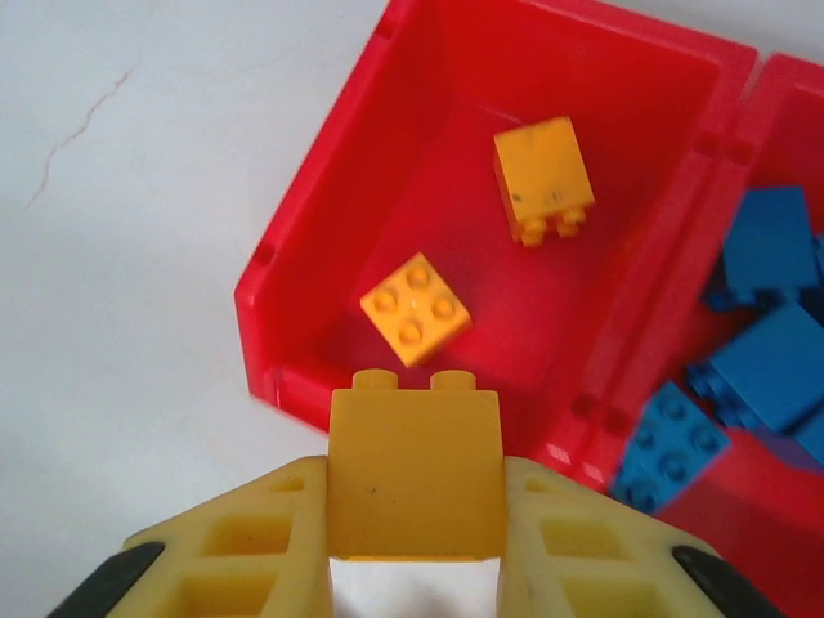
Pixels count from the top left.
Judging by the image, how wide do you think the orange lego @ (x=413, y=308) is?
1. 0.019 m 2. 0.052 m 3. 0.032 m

3

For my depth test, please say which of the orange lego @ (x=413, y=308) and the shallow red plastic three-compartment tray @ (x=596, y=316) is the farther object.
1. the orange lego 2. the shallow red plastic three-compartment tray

1

